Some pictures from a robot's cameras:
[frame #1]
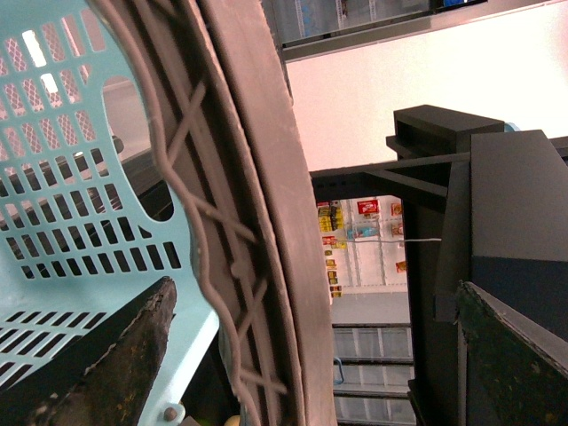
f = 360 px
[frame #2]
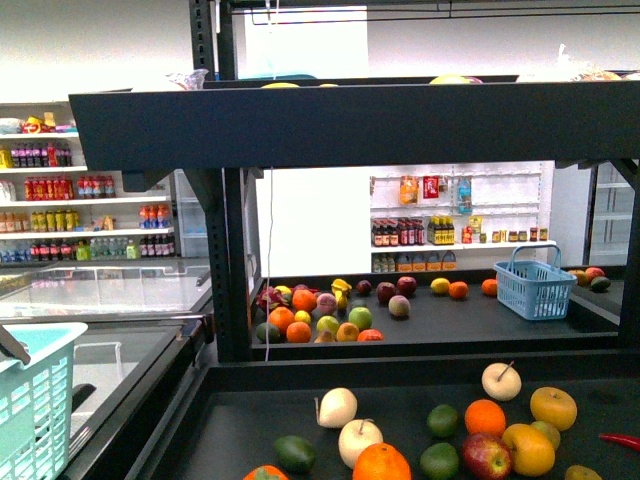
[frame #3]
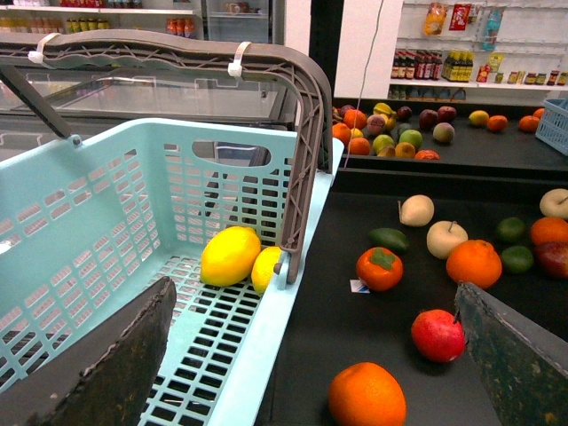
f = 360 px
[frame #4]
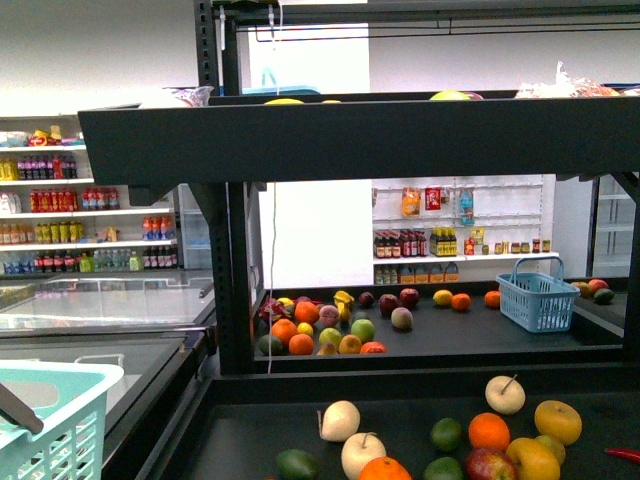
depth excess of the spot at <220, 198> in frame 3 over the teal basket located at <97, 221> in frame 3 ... 79 millimeters.
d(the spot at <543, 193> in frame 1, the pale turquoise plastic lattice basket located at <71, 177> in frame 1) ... 459 millimeters.
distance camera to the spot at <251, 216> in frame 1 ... 71 millimeters.
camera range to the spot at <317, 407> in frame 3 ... 492 millimeters.
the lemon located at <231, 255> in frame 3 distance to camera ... 433 millimeters.
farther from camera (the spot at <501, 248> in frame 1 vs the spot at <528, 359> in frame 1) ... The spot at <501, 248> in frame 1.
